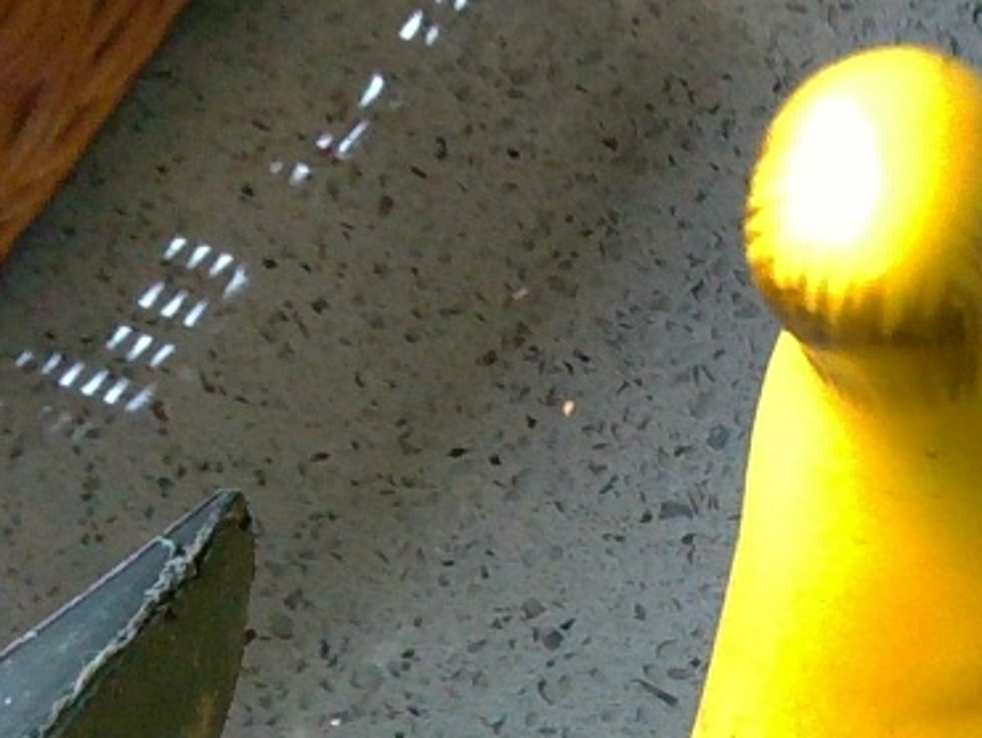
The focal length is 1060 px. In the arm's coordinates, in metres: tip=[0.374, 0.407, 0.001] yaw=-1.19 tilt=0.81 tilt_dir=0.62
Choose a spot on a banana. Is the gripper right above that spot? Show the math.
Banana: pixel (924, 545)
Where the gripper would land: (742, 540)
Gap right in the picture ≈ 0.021 m
Gap up in the picture ≈ -0.002 m
Picture right, in the arm's axes = (cos(yaw), sin(yaw)) = (cos(-1.19), sin(-1.19)) = (0.372, -0.928)
Picture up, in the arm's axes = (-sin(yaw), cos(yaw)) = (0.928, 0.372)
Move = gap right * picture right + gap up * picture up = 0.021 * (0.372, -0.928) + (-0.002) * (0.928, 0.372) = (0.006, -0.020) m
New position = tip + move = (0.374, 0.407) + (0.006, -0.020) = (0.380, 0.387) m
Distance to move = sqrt(0.006^2 + (-0.020)^2) = 0.021 m
Lined up (within 0.02 m)? 0.021 >= 0.02, so no
